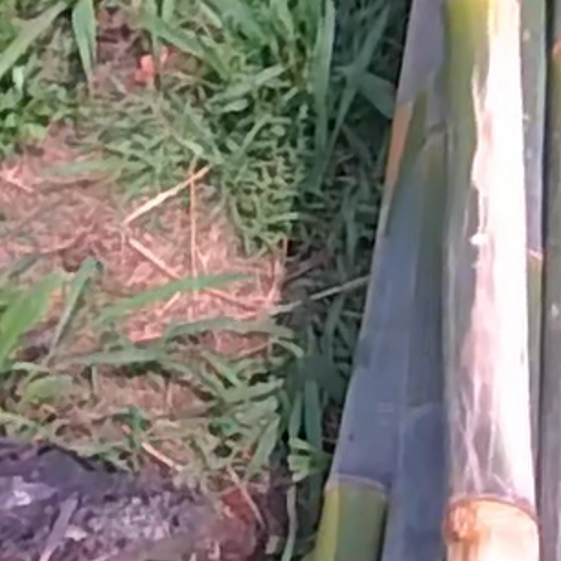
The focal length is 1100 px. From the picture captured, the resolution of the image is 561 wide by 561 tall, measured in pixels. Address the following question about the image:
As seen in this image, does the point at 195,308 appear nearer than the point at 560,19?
No

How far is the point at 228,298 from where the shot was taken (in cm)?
163.1

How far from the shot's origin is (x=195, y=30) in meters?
1.777

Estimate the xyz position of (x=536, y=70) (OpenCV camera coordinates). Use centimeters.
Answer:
(29.2, -23.8, 133.6)

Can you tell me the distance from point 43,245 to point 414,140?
0.595 meters

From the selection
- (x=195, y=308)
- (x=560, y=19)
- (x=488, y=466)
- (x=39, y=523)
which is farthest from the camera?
(x=195, y=308)

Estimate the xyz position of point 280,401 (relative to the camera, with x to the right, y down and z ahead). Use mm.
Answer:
(0, 163, 1475)

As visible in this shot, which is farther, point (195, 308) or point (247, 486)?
point (195, 308)

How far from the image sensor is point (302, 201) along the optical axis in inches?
66.31

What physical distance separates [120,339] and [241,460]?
0.242m

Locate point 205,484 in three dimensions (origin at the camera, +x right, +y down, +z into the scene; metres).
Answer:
(-0.099, 0.269, 1.426)

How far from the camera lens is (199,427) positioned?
145.9cm

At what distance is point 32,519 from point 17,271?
1.490 ft

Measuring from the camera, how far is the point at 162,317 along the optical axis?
1.582 meters

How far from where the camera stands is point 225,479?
1.430m

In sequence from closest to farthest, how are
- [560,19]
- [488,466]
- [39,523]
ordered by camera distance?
[488,466], [39,523], [560,19]

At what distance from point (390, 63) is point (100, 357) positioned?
0.583 metres

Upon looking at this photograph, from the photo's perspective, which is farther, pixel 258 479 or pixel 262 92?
pixel 262 92

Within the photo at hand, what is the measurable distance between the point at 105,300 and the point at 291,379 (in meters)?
0.288

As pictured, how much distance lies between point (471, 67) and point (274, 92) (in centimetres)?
69.8

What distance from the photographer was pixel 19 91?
1731 mm

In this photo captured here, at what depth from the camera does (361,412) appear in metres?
1.147

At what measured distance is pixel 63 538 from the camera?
126.0cm
